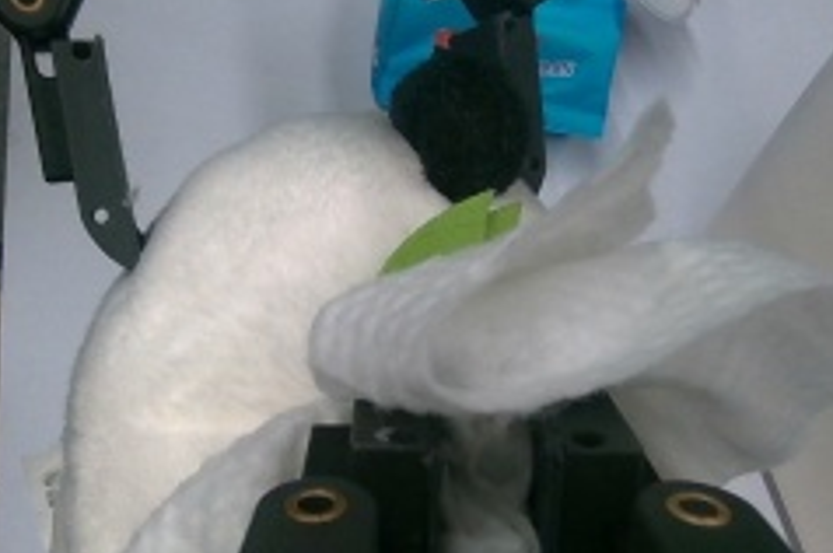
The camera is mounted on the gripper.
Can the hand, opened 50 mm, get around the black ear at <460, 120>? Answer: Yes
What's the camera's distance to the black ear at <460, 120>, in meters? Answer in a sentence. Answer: From the lens, the black ear at <460, 120> is about 0.161 m away.
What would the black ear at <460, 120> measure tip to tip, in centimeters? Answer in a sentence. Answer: Measured along its longest side, the black ear at <460, 120> is about 3.3 cm.
